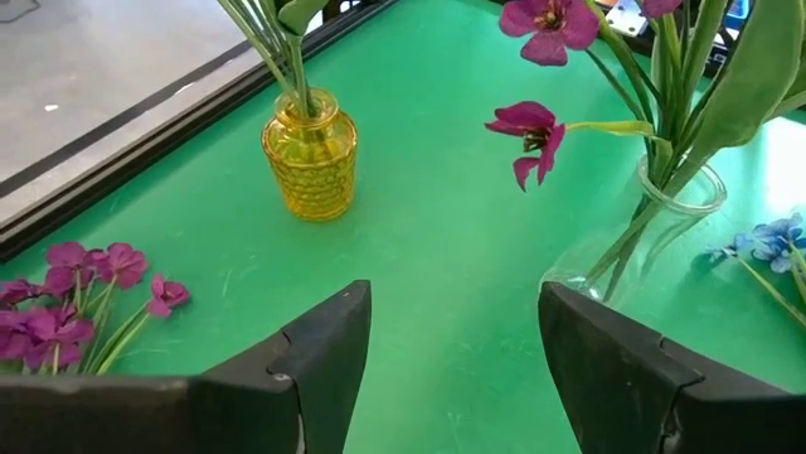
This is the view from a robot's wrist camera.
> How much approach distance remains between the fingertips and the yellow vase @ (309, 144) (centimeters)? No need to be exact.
20 centimetres ahead.
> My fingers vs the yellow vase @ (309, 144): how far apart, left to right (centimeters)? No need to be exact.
Approximately 8 centimetres to the left.
